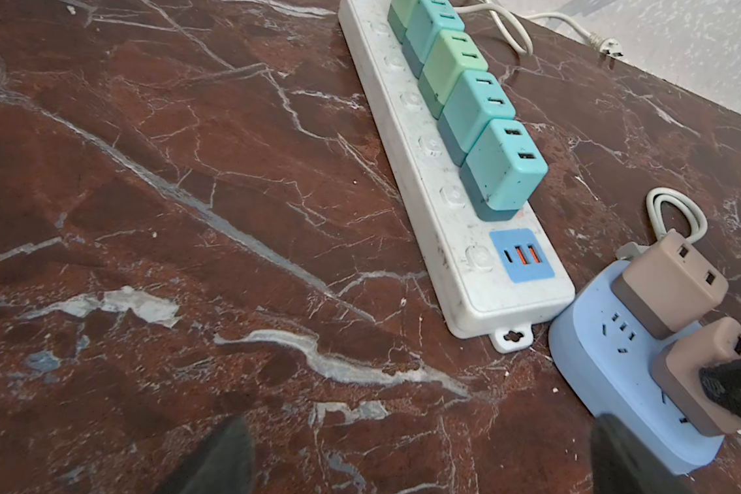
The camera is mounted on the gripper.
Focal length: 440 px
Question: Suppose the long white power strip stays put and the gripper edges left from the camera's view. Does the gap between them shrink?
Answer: No.

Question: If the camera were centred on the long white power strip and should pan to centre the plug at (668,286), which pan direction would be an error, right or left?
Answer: Left.

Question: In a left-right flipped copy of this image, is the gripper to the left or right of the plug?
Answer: Right.

